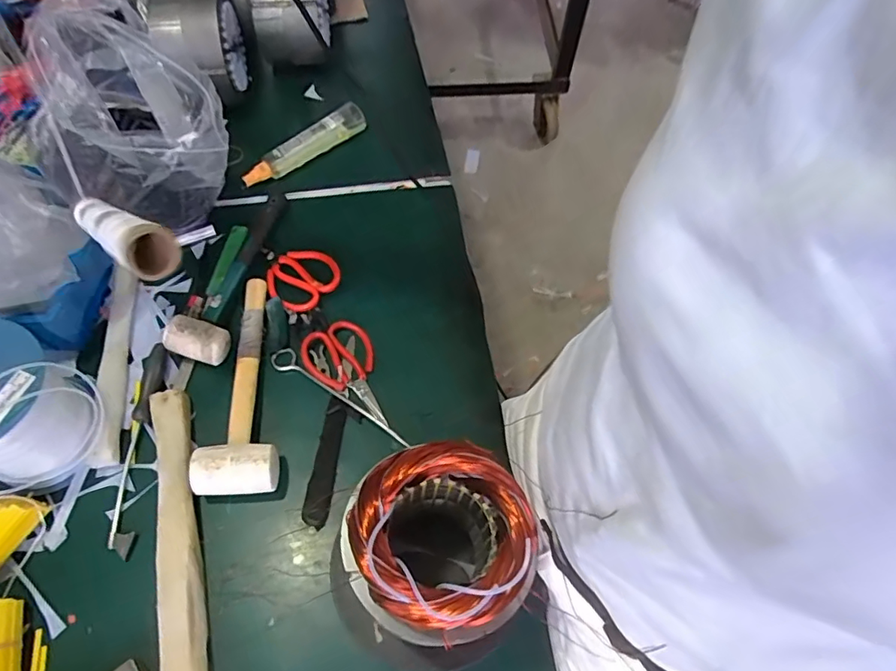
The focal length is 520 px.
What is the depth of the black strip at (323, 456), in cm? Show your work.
Edges: (339, 400), (311, 529)
Physical size ≈ 15.2 cm
Apparent size = √((339 − 311)² + (529 − 400)²) = 132 px
Depth = focal length × physical size ÷ apparent size = 520 × 15.2 ÷ 132 = 59.9 cm
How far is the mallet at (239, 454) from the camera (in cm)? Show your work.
Edges: (246, 282), (245, 497)
Physical size ≈ 25.8 cm
Apparent size = √((246 − 245)² + (497 − 282)²) = 215 px
Depth = focal length × physical size ÷ apparent size = 520 × 25.8 ÷ 215 = 62.4 cm
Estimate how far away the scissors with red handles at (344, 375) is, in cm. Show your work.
Edges: (301, 366), (388, 421)
Physical size ≈ 12.8 cm
Apparent size = √((388 − 301)² + (421 − 366)²) = 103 px
Depth = focal length × physical size ÷ apparent size = 520 × 12.8 ÷ 103 = 64.6 cm
